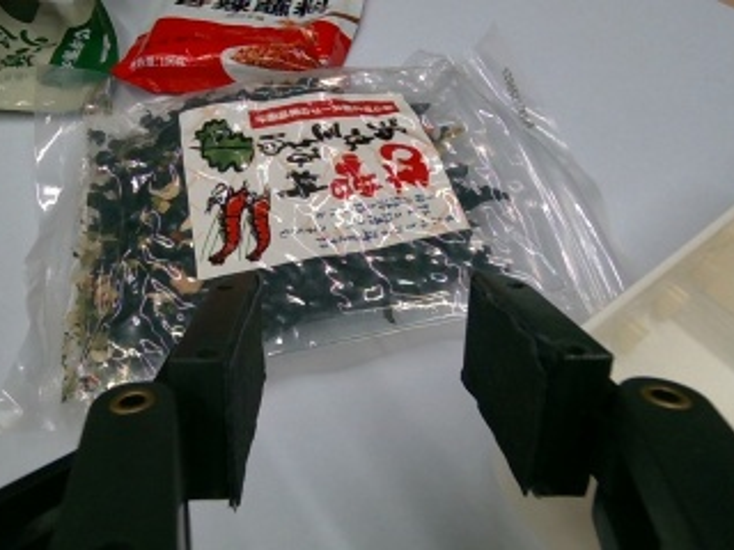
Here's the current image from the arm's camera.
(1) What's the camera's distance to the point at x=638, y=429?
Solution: 2.5 inches
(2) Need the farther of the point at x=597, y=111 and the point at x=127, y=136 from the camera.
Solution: the point at x=597, y=111
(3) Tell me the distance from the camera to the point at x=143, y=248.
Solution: 8.3 inches
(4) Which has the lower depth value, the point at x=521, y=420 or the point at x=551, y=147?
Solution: the point at x=521, y=420
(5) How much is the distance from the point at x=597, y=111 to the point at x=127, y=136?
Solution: 10.4 inches
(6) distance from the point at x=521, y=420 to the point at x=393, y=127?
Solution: 8.0 inches
